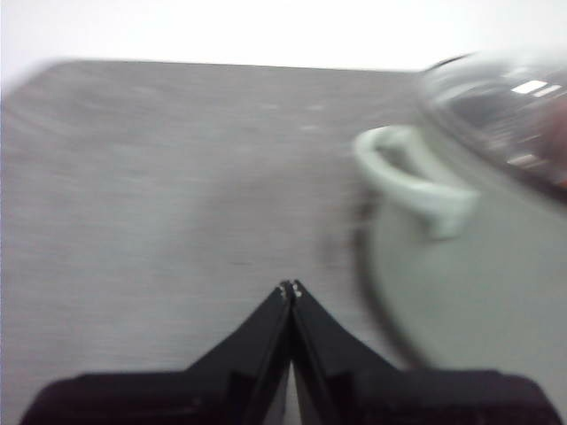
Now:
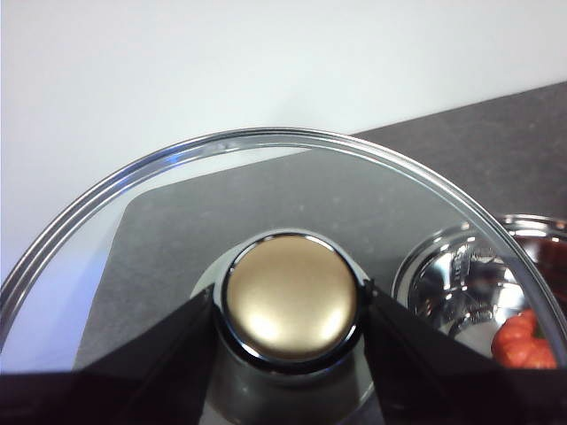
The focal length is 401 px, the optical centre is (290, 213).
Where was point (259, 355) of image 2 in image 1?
moved
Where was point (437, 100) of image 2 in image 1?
[439, 52]
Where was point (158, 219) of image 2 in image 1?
[75, 80]
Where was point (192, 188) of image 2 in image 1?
[132, 65]
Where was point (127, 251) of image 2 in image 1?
[18, 97]
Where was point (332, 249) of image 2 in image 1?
moved
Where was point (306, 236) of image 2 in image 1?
moved
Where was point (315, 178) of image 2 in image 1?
[290, 86]
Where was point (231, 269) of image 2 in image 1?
moved
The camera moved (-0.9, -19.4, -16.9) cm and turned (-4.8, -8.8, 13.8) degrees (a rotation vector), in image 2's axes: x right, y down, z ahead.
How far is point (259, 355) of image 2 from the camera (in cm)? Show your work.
Match in image 1: it moved, so can't triangulate
Estimated depth ≈ 9.7 cm
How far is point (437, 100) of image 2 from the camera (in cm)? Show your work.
Match in image 1: (439, 52)
Lens distortion: small
Without the rotation = (439, 52) rotated by (4.8, 8.8, -13.8) degrees = (468, -44)
Parallax in y = -44 − 100 = -144 px
Pixels from centre = -44 − 213 = -257 px
Depth = (focal length × move down − pixels from centre × move ahead) ÷ parallax = (401 × (-19.4) − (-257) × (-16.9)) ÷ (-144) = (-7779.4 − 4343.3) ÷ (-144) = -12122.7 ÷ (-144) = 84.2 cm
